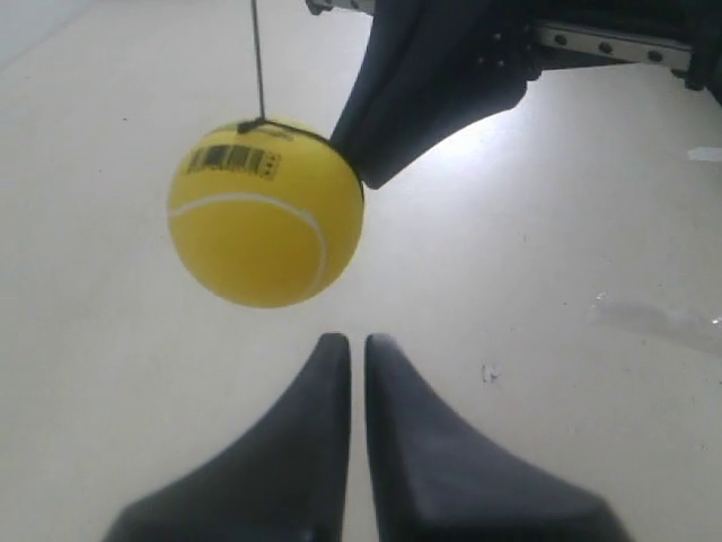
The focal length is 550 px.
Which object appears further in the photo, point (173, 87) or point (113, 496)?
point (173, 87)

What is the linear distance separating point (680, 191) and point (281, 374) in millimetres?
319

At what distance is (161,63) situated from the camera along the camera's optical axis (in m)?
0.58

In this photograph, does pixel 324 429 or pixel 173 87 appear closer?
pixel 324 429

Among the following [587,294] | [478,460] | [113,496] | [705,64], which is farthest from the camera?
[587,294]

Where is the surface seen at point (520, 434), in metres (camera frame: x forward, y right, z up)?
(0.276, 0.080, -0.093)

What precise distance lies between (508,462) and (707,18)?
15.8cm

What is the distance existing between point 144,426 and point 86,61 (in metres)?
0.45

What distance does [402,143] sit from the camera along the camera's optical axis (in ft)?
0.61

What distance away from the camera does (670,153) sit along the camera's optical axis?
448 millimetres

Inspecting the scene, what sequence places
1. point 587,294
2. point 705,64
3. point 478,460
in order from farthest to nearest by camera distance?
point 587,294, point 705,64, point 478,460

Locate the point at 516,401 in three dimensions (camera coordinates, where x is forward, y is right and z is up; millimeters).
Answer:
(290, 82, -81)

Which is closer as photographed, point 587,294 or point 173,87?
point 587,294

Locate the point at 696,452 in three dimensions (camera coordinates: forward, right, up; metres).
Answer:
(0.268, 0.161, -0.099)

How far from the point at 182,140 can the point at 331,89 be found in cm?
15.1

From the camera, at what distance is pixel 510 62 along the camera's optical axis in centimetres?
19.6

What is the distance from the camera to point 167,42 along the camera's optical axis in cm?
62.3

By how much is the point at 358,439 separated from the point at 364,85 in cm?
11.9

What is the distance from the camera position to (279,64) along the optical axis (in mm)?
578

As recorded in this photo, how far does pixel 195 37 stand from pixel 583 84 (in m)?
0.42

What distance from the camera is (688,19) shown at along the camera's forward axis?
0.17 meters

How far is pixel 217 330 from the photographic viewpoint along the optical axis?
1.070 ft

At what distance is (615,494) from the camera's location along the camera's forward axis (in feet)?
0.83
